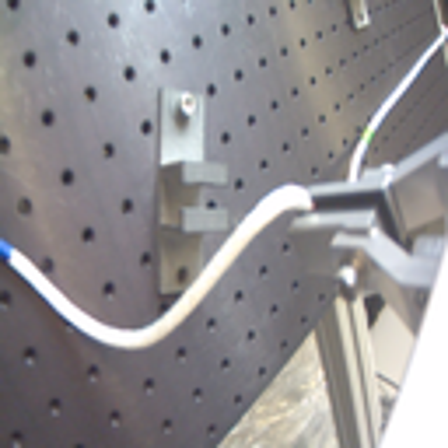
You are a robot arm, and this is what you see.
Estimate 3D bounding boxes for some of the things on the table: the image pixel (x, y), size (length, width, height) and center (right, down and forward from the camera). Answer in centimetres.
1. metal bracket: [183, 225]; [8.3, 2.8, 2.8]; [-1.8, -1.3, 19.3] cm

